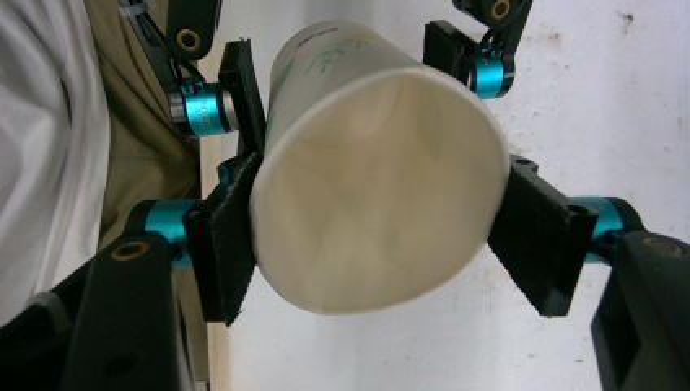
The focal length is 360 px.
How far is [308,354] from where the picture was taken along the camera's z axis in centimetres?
21.8

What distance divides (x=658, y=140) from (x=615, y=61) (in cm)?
5.9

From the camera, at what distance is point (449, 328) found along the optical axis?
0.223 m

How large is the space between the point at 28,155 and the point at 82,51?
0.093 metres

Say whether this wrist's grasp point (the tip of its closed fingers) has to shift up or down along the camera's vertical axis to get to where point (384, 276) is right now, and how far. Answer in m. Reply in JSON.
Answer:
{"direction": "down", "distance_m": 0.019}

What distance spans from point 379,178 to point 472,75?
4.7cm

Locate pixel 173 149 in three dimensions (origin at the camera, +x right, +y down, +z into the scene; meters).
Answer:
(-0.153, -0.041, 0.314)

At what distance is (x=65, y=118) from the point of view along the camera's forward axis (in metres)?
0.248

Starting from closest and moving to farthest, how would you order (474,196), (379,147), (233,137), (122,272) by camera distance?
(122,272)
(474,196)
(379,147)
(233,137)

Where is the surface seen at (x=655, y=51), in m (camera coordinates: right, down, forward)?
(0.201, -0.093, 0.228)

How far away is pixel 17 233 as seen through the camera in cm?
23.2

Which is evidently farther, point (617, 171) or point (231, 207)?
point (617, 171)

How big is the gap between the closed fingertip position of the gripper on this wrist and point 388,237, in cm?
1.1

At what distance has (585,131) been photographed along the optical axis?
226mm

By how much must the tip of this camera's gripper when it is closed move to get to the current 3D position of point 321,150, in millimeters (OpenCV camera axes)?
(-18, -25, 32)

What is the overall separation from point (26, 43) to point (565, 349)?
0.413 m

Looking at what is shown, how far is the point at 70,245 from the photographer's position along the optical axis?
0.266m

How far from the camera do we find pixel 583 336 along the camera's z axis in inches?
9.00

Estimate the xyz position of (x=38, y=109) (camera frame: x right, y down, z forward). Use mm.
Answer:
(-196, -54, 224)

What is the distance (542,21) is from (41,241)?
1.213 ft

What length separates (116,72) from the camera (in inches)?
11.43

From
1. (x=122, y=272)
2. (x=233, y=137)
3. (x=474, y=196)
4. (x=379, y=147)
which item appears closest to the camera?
(x=122, y=272)

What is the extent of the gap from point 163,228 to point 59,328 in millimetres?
24

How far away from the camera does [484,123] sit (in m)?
0.080

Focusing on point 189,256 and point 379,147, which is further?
point 379,147

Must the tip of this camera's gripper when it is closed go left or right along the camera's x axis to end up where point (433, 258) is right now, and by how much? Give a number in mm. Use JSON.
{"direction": "right", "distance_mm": 19}

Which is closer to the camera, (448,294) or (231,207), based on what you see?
(231,207)
